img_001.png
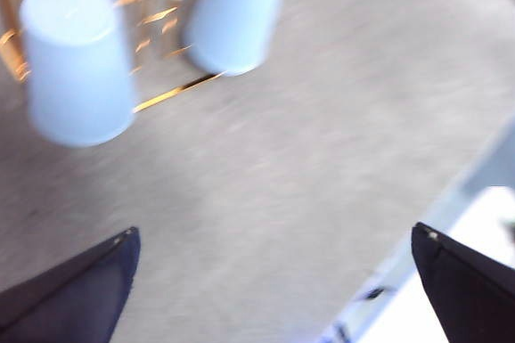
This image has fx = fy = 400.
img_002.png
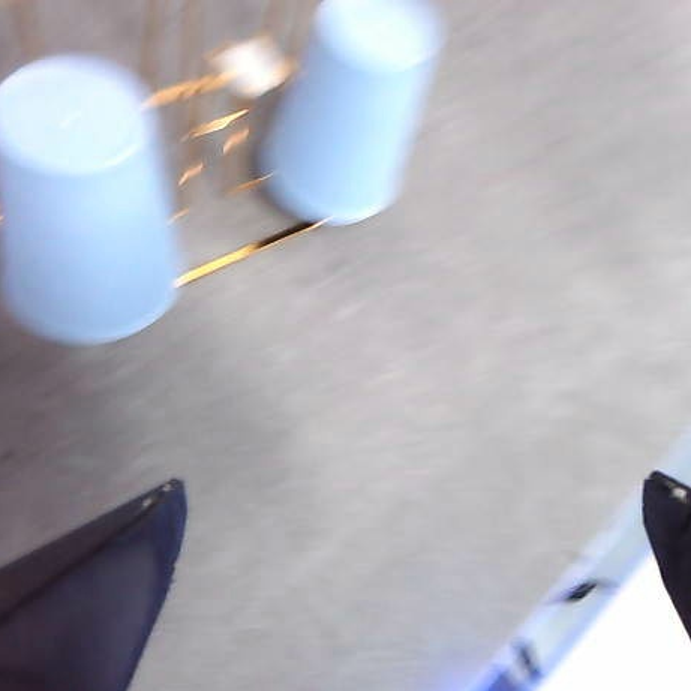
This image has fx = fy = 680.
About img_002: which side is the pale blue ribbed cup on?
left

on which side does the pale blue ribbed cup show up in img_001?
left

